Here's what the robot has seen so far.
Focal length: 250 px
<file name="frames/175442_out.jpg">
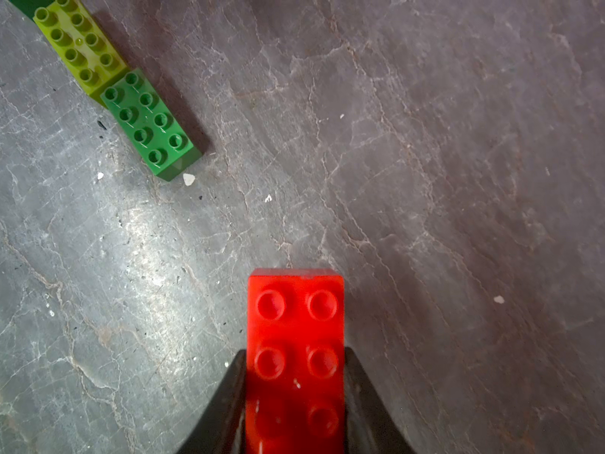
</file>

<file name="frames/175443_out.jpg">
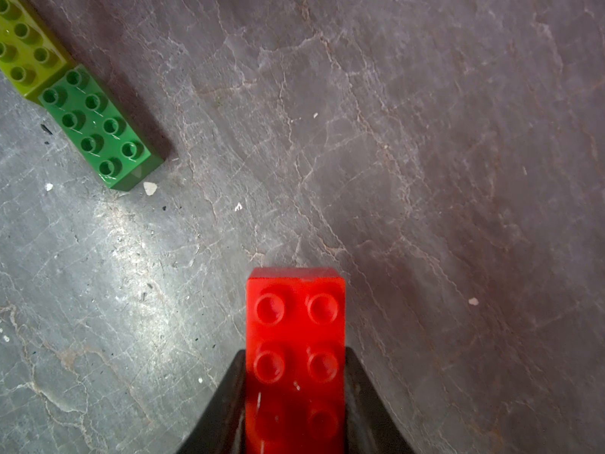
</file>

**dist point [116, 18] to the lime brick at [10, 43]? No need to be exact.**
Around 59 millimetres.

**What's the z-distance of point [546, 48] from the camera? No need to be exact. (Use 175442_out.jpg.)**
The depth is 207 millimetres.

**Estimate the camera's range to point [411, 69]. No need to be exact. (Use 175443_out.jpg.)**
Estimated at 185 millimetres.

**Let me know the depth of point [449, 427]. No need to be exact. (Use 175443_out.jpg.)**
The camera is 196 millimetres from point [449, 427].

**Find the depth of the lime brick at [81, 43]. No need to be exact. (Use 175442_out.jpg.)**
About 161 millimetres.

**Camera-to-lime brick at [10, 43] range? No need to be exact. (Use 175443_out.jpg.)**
The depth is 136 millimetres.

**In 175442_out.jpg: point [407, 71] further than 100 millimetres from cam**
yep

